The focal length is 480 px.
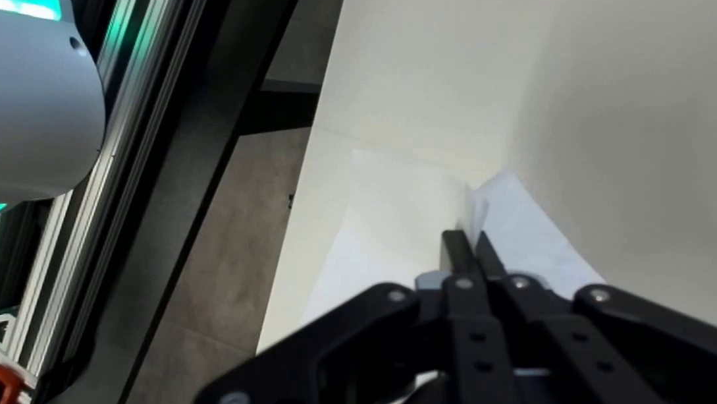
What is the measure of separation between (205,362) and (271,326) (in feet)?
3.700

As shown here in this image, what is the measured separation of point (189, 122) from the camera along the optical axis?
0.367 meters

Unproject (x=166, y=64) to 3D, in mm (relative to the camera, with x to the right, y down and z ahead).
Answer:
(-130, -93, 334)

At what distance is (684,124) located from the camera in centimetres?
25.3

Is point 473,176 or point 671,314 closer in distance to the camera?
point 671,314

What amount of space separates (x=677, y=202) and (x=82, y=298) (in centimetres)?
44.1

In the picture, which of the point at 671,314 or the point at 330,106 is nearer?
the point at 671,314

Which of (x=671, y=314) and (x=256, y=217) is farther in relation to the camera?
(x=256, y=217)

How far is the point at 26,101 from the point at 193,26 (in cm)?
11.1

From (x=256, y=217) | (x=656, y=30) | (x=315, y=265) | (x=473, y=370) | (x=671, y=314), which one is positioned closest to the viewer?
(x=473, y=370)

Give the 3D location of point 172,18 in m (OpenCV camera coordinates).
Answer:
(-0.121, -0.119, 0.319)

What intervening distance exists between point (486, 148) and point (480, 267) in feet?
0.515

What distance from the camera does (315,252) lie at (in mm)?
323

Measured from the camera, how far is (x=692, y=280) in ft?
0.873

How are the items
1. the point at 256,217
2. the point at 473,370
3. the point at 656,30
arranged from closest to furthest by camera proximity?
the point at 473,370
the point at 656,30
the point at 256,217

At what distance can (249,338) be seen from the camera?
51.08 inches

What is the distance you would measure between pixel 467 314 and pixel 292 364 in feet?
0.130

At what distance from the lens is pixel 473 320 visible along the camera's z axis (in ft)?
0.334

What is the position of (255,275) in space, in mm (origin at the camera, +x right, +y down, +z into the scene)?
(-266, 189, 1249)

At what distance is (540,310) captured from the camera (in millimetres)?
112

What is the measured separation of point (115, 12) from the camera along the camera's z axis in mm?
320

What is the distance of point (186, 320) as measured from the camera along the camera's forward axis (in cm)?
133.5
